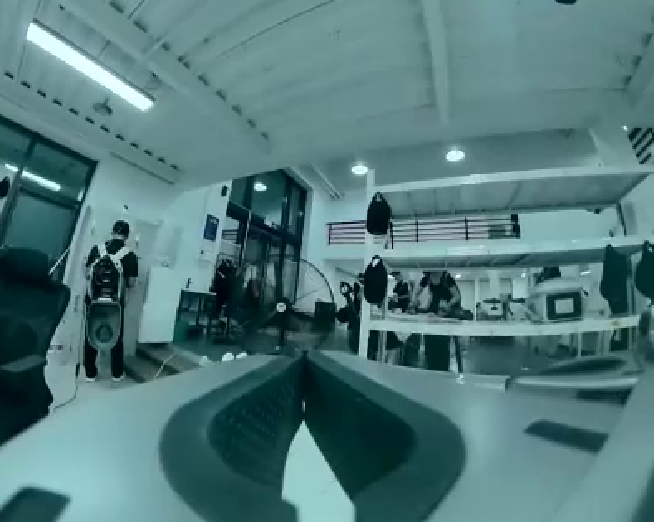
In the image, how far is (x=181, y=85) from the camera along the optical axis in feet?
5.09

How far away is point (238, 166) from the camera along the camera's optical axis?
2962mm

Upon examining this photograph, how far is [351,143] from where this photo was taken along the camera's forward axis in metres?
2.34

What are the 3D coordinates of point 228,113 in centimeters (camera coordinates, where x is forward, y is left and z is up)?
(206.9, 94.9, 143.5)

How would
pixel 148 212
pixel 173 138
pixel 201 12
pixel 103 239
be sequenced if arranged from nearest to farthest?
pixel 201 12 → pixel 103 239 → pixel 173 138 → pixel 148 212

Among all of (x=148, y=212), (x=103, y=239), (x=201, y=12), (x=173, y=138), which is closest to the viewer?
(x=201, y=12)

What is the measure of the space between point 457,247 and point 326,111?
5.817 feet

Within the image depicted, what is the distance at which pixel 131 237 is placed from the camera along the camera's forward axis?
8.417 feet

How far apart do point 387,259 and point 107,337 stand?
2.38m

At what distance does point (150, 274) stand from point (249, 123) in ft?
7.42

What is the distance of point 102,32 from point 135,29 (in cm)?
26.0

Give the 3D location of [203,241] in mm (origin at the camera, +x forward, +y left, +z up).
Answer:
(4029, 2141, 317)

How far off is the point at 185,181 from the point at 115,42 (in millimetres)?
2543

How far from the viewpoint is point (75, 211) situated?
7.641ft

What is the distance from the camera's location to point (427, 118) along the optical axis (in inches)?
79.48

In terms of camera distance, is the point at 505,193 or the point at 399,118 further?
the point at 399,118

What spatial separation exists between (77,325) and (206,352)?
1608 mm

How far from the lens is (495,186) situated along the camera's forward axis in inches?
54.62

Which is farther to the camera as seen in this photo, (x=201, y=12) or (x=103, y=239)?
(x=103, y=239)

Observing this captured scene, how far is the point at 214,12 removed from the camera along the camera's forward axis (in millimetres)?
1100

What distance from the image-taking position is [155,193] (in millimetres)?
3154

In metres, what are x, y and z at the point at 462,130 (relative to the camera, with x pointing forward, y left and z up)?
(1.933, -1.231, 1.129)

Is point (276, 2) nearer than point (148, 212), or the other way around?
point (276, 2)
